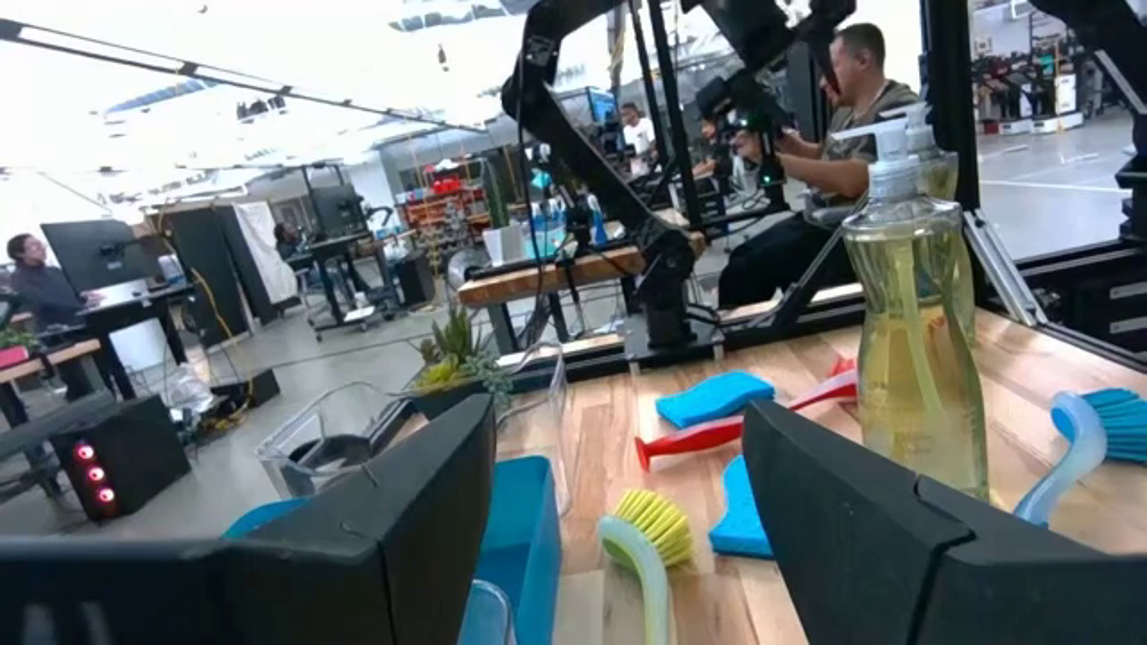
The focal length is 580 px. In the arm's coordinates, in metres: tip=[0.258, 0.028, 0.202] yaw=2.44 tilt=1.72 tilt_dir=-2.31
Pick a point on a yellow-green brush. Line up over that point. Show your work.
Yellow-green brush: at (647, 531)
Spot straight below the gripper: below the picture
Error right in the picture ≈ -0.006 m
Error up in the picture ≈ 0.255 m
Picture right, in the arm's axes = (cos(yaw), sin(yaw)) = (cos(2.44), sin(2.44)) = (-0.764, 0.645)
Picture up, in the arm's axes = (-sin(yaw), cos(yaw)) = (-0.645, -0.764)
Move = error right × picture right + error up × picture up = -0.006 × (-0.764, 0.645) + 0.255 × (-0.645, -0.764) = (-0.160, -0.199) m
Target = tip + move = (0.258, 0.028) + (-0.160, -0.199) = (0.098, -0.171) m
Length of the move = √((-0.160)² + (-0.199)²) = 0.255 m
Lined up before moving (within 0.02 m)? 0.255 ≥ 0.02, so no
